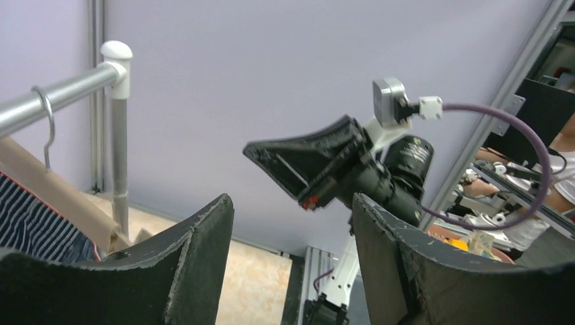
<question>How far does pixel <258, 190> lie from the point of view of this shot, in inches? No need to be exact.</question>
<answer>36 inches</answer>
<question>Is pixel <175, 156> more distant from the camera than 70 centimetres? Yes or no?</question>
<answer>Yes</answer>
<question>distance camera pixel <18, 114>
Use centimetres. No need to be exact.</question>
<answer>20 centimetres</answer>
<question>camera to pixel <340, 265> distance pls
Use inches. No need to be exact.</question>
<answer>25 inches</answer>
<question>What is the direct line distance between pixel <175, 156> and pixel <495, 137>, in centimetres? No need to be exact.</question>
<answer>96 centimetres</answer>
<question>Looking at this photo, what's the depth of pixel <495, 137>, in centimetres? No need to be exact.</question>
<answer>85 centimetres</answer>
